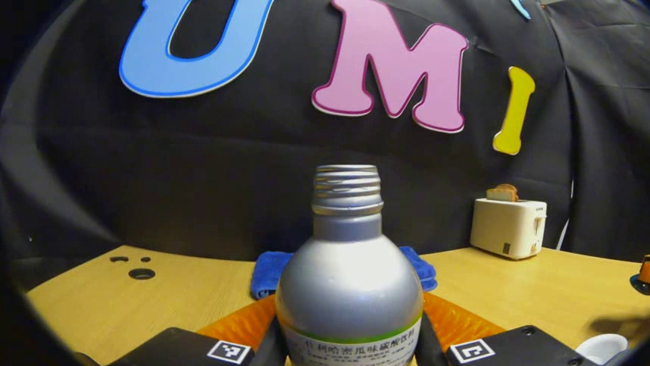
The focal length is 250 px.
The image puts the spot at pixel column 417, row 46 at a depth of 409 millimetres.
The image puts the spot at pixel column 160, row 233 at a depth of 402 millimetres.
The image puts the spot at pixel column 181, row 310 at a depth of 246 millimetres.
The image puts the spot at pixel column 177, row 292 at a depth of 291 millimetres.
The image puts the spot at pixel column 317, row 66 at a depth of 387 millimetres.
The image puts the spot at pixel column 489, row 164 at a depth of 517 millimetres.
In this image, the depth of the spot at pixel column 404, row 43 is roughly 404 millimetres.
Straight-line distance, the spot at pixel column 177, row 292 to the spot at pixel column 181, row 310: 55 millimetres.
